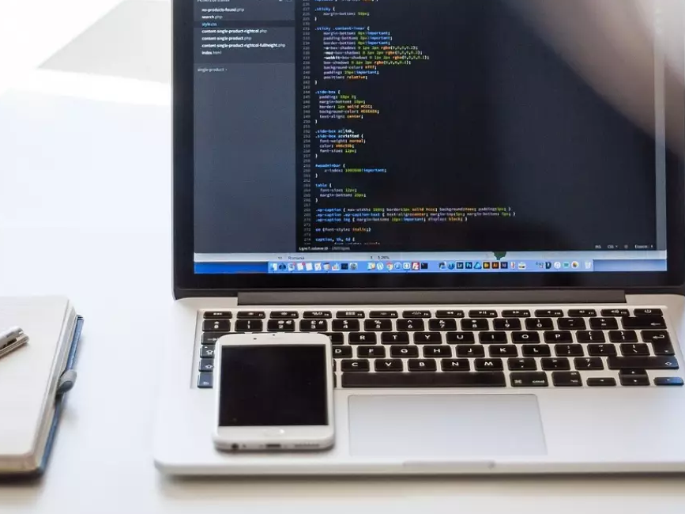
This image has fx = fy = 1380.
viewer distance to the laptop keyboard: 780 millimetres
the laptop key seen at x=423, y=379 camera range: 762 millimetres
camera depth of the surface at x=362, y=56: 822 millimetres
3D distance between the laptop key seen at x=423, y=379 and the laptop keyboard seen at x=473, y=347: 39 millimetres
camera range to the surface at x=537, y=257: 820 millimetres
